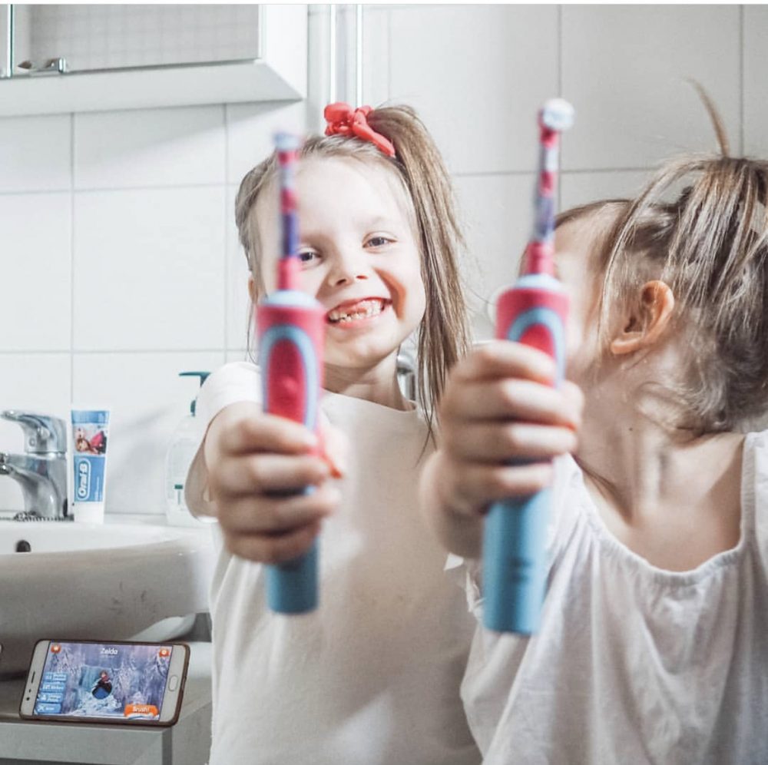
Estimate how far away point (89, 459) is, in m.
0.991
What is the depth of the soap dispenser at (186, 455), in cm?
97.4
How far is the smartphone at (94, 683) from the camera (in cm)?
67.2
